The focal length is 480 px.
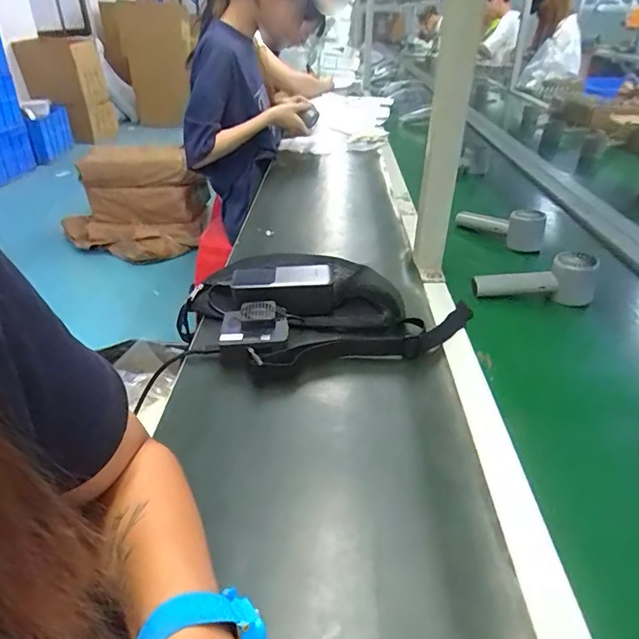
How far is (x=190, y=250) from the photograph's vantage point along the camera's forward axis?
8.356 ft

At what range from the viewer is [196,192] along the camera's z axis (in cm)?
280.4

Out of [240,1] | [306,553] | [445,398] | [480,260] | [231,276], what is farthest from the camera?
[240,1]

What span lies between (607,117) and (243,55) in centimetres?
121.8

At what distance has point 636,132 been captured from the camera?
4.425 feet

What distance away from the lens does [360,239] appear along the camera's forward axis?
100.1 cm

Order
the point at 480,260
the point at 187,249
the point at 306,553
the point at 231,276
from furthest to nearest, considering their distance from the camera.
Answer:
the point at 187,249, the point at 480,260, the point at 231,276, the point at 306,553

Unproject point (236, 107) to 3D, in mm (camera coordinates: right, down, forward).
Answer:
(-228, -582, 1302)

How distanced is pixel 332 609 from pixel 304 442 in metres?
0.164

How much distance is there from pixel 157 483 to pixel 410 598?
190 mm

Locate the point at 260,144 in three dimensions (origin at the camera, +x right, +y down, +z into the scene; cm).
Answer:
(-17.1, -50.8, 138.1)

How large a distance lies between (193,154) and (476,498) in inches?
43.63

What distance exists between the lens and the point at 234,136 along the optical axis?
134.6cm

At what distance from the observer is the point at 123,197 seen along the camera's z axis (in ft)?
8.621

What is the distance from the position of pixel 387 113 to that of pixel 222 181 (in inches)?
27.90

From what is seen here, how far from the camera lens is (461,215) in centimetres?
91.0

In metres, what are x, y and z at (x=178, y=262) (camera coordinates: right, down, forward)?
(-0.746, -0.300, 2.516)

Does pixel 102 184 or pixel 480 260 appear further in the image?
pixel 102 184

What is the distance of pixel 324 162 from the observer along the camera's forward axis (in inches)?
53.35

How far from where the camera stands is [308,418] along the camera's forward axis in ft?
1.612

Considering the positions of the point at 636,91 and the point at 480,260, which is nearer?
the point at 480,260

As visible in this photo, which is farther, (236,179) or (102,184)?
(102,184)

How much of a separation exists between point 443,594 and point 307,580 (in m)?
0.095
